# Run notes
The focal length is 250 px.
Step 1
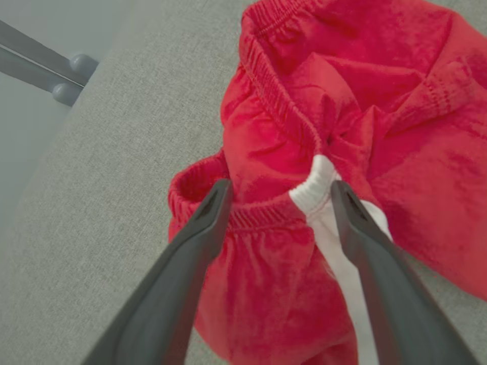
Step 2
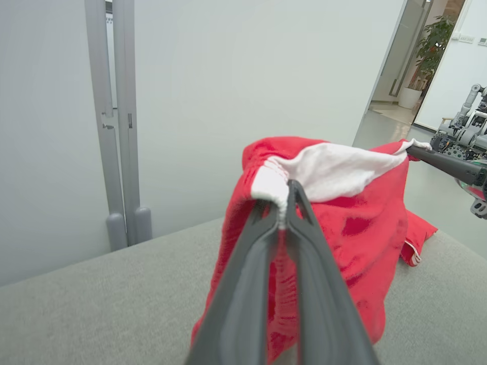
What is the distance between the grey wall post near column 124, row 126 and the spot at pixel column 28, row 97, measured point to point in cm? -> It's about 16.8 cm.
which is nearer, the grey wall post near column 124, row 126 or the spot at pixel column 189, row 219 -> The grey wall post near column 124, row 126 is the nearer one.
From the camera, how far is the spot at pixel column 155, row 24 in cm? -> About 51.3 cm.
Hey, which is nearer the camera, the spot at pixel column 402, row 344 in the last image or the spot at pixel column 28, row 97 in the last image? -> I'd say the spot at pixel column 402, row 344 in the last image.
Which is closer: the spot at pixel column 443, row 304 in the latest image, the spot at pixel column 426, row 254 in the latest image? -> It looks like the spot at pixel column 443, row 304 in the latest image is nearer.
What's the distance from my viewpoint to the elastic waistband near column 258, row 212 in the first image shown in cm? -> Around 9.9 cm.
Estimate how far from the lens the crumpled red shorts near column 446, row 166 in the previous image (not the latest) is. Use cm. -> Roughly 10.4 cm from the viewpoint.
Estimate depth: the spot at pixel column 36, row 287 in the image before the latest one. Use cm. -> About 24.1 cm from the camera.
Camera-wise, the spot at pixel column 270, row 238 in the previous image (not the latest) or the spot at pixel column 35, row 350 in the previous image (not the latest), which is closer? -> The spot at pixel column 270, row 238 in the previous image (not the latest) is in front.
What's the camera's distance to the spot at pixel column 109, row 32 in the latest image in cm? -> It's 48.2 cm away.
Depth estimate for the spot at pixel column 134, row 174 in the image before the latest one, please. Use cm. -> Close to 21.1 cm.
